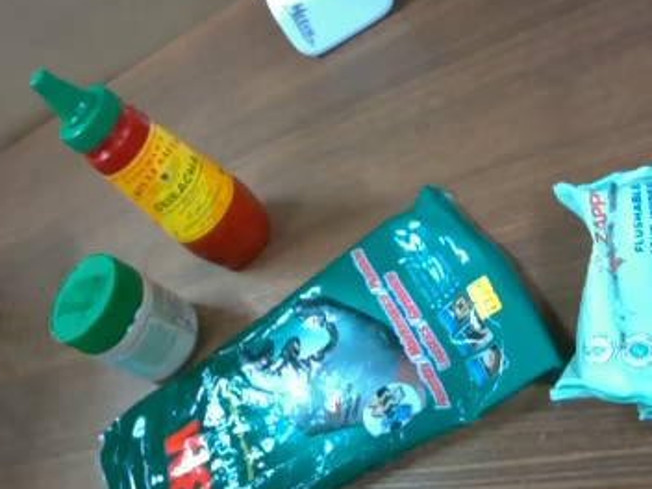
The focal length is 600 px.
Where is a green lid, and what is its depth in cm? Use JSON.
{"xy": [100, 297], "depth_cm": 38.0}
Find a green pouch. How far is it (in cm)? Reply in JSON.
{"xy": [404, 339], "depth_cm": 32.1}
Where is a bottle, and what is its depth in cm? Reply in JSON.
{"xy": [208, 210], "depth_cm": 39.3}
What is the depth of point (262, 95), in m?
0.526
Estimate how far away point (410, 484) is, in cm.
30.1
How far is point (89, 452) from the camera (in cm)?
45.6
